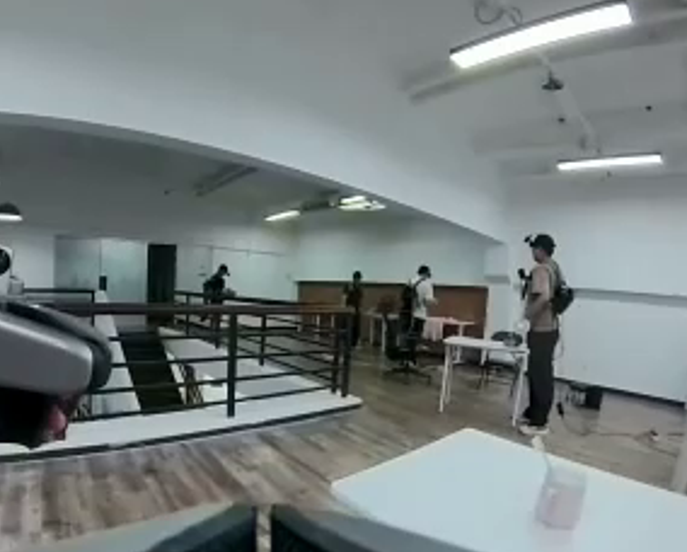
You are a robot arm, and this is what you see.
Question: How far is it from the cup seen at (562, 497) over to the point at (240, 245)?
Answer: ~5.11 m.

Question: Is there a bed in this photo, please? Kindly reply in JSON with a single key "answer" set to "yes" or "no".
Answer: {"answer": "no"}

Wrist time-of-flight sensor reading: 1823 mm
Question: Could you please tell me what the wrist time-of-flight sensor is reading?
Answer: The wrist time-of-flight sensor is reading 1823 mm.

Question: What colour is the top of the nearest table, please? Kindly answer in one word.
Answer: White

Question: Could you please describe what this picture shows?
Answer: The picture shows a large indoor room with white walls and a wood-look floor, where several people stand near tables beyond a dark railing around an opening in the floor.

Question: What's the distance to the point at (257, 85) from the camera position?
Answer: ~2.81 m.

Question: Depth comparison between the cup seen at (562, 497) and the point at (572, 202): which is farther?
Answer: The point at (572, 202).

